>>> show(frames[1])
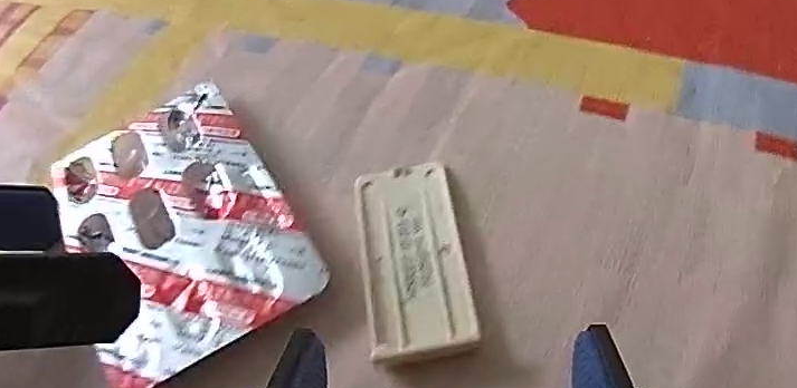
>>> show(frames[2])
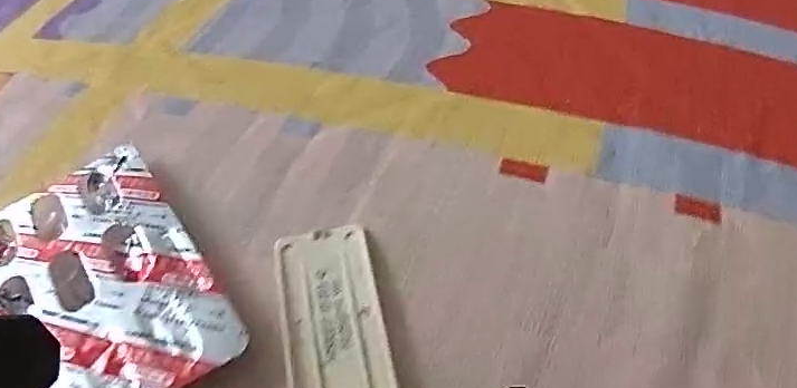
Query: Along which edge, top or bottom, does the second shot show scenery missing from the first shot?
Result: top
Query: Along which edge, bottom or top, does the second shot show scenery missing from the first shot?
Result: top
